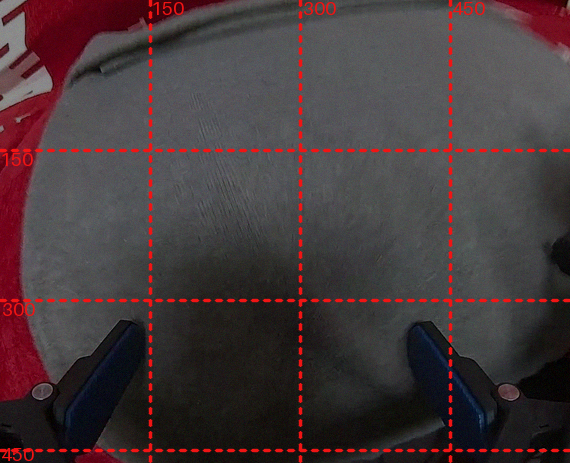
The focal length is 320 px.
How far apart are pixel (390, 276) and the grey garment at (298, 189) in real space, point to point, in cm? 5.0
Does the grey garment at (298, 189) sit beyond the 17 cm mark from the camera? No.
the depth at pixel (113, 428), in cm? 9.3
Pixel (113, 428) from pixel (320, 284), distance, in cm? 9.8
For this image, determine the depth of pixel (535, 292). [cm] 10.0
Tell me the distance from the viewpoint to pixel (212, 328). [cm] 10.6
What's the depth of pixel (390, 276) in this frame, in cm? 10.9
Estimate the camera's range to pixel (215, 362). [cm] 10.1
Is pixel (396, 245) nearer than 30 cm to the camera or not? Yes.
